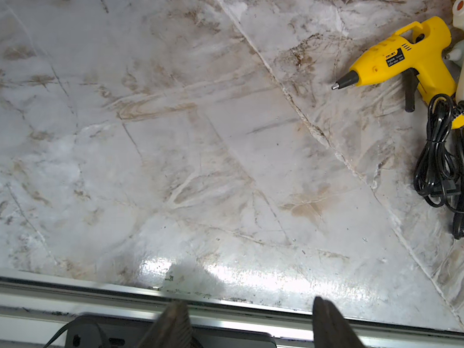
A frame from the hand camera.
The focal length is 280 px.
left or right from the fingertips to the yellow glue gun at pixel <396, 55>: Right.
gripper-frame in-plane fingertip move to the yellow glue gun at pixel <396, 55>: Right: 14.4 centimetres; up: 4.7 centimetres.
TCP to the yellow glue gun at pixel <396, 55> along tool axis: 22.8 centimetres.
